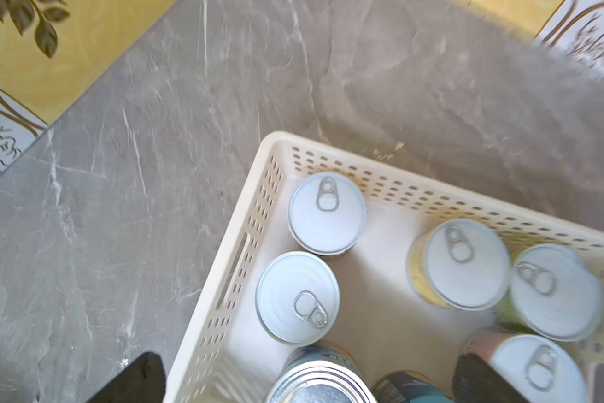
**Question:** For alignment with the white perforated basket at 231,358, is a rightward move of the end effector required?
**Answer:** No.

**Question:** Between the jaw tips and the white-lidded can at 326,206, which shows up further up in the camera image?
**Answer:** The white-lidded can at 326,206.

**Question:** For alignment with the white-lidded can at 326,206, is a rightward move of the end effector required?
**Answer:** Yes.

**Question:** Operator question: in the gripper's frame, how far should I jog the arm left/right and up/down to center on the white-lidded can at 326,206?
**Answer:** Right 2.3 centimetres, down 5.6 centimetres.

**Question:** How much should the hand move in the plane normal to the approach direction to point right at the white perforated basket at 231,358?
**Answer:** Left 7.1 centimetres, down 19.4 centimetres.

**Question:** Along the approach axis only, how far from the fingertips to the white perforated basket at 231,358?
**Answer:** 14.8 centimetres.

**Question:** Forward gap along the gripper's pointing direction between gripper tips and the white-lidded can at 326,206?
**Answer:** 19.6 centimetres.

